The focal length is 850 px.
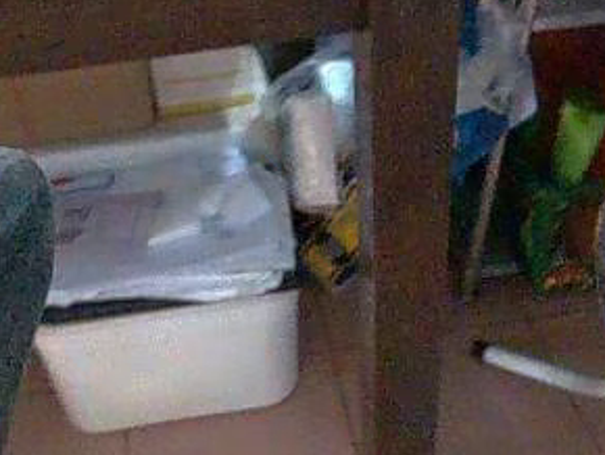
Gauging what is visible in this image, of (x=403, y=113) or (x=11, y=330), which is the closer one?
(x=11, y=330)

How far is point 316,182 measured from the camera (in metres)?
0.992

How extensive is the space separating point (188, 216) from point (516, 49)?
1.315 ft

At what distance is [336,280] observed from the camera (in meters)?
1.119

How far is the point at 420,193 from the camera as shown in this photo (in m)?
0.634

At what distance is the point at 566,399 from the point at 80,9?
806mm

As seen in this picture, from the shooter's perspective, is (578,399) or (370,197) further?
(578,399)

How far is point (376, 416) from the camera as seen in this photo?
80.5 cm

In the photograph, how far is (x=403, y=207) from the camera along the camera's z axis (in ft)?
2.104

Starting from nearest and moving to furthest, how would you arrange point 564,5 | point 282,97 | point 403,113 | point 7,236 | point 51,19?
point 7,236 < point 51,19 < point 403,113 < point 564,5 < point 282,97

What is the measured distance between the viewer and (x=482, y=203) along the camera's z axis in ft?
3.370

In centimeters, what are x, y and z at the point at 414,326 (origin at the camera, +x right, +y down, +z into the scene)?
(9.3, 8.2, 73.0)

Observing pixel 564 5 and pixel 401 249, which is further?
pixel 564 5

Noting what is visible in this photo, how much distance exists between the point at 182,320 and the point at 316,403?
23.6 centimetres

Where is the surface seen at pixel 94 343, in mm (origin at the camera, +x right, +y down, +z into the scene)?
(-233, 128, 952)

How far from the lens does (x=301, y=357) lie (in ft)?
3.759

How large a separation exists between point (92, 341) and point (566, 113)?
60.0 centimetres

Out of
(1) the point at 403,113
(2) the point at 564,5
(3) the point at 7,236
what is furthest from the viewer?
(2) the point at 564,5

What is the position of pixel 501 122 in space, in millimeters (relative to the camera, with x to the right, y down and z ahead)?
(213, -114, 916)

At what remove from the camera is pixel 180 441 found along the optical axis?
1.052m

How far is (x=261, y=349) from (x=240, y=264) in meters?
0.135

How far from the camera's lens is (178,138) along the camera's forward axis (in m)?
1.043

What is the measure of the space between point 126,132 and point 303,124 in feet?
0.771
